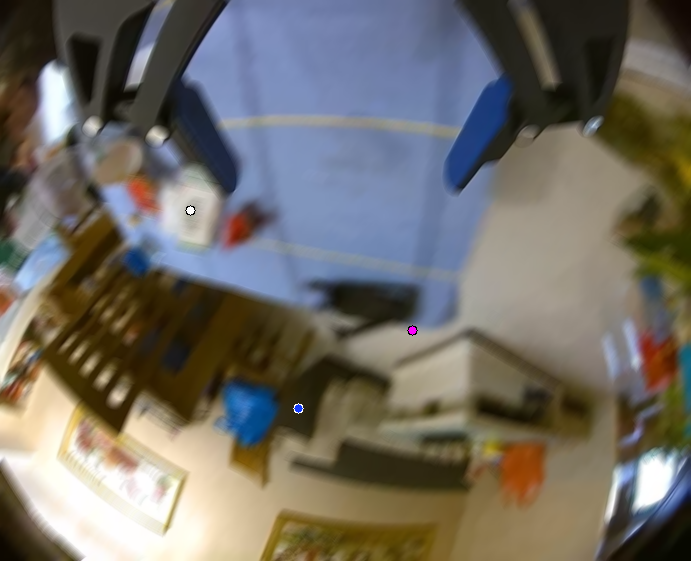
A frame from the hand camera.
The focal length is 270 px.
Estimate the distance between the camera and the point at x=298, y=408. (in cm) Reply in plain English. 138.1 cm or so.
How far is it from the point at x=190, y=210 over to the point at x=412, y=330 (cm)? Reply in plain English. They're about 110.7 cm apart.
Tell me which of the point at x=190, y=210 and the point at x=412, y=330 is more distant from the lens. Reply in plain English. I'd go with the point at x=412, y=330.
